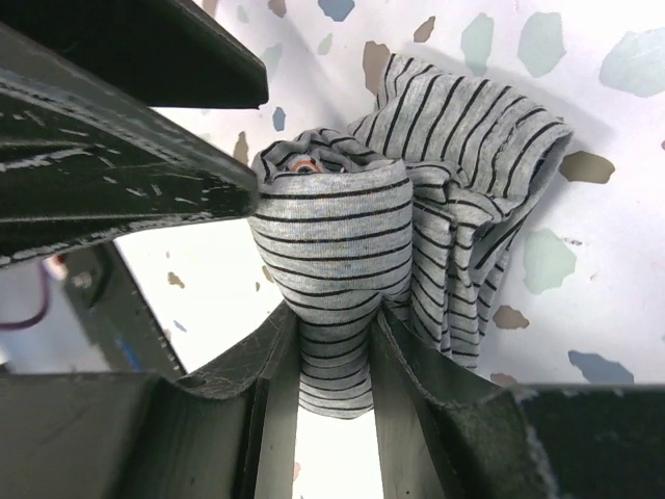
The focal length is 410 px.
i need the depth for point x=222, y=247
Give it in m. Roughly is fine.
The camera is 0.22m from point x=222, y=247.
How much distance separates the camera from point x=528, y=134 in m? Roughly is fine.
Somewhere near 0.10m.
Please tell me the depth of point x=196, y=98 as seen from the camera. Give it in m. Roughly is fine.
It's 0.12m away.
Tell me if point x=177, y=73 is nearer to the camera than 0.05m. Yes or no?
no
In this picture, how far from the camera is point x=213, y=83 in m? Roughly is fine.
The camera is 0.12m from point x=213, y=83.
